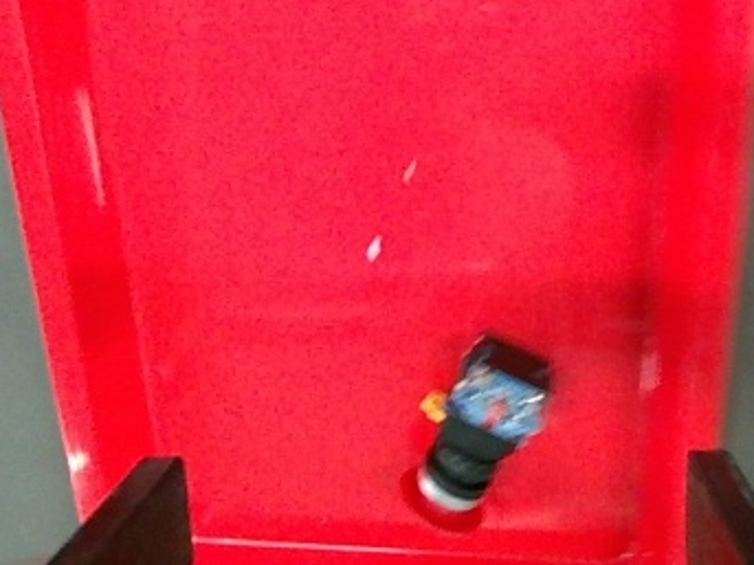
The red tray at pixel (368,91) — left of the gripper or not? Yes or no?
yes
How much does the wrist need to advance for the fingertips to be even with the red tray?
Around 16.0 centimetres forward.
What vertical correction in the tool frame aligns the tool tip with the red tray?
Approximately 8.4 centimetres up.
